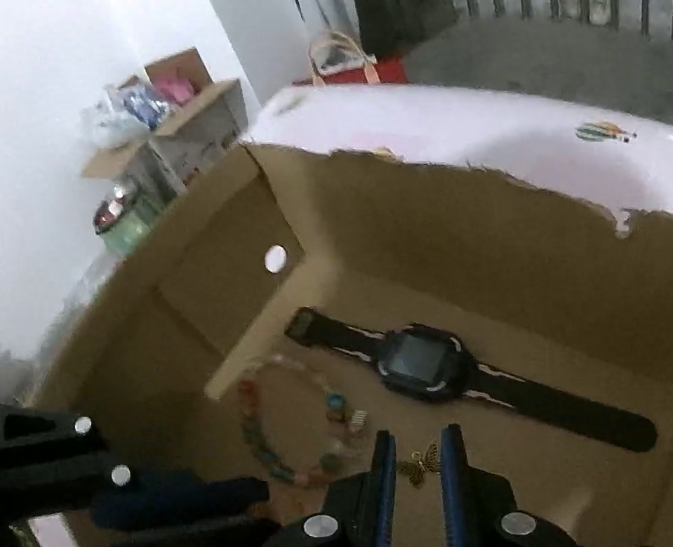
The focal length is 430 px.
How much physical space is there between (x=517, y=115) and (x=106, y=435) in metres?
0.43

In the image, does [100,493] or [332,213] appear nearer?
[100,493]

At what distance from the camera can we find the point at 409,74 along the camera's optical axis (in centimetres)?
157.3

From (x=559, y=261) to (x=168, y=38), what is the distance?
1.41 metres

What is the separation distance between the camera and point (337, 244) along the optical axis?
0.955ft

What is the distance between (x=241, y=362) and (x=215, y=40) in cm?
111.9

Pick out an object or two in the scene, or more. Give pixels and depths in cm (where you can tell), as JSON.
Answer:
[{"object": "gold butterfly pendant", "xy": [420, 468], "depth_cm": 20.5}, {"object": "coloured bead bracelet", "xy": [258, 444]}, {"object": "black watch", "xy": [420, 359], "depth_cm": 22.8}, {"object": "open cardboard box", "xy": [560, 246], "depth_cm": 16.6}]

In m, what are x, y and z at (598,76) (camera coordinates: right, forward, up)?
(0.884, 1.228, 0.756)

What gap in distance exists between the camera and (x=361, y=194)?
231 mm

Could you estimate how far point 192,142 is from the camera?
1.25 meters

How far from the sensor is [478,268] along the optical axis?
0.21 m

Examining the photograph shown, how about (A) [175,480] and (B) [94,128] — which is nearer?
(A) [175,480]

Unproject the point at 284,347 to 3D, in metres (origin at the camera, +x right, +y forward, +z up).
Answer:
(-0.036, 0.289, -0.049)

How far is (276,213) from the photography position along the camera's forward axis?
0.30 meters

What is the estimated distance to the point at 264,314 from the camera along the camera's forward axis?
0.32 m

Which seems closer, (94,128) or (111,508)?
(111,508)

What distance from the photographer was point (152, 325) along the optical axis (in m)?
0.25

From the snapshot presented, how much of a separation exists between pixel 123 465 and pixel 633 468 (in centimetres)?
22.2
